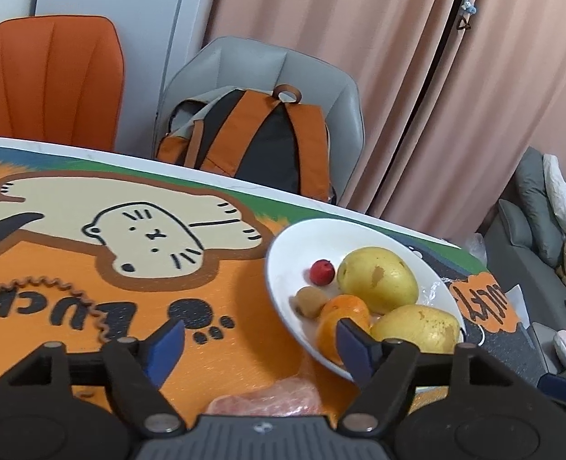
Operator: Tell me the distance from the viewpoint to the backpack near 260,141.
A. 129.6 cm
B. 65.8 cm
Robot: B.
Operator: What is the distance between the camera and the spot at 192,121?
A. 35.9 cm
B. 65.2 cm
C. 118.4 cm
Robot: B.
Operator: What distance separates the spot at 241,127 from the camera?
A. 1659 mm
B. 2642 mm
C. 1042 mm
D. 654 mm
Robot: D.
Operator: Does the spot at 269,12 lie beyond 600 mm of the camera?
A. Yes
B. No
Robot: A.
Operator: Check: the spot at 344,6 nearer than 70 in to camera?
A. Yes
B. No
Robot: A.
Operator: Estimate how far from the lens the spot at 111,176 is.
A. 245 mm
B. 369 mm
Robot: B.
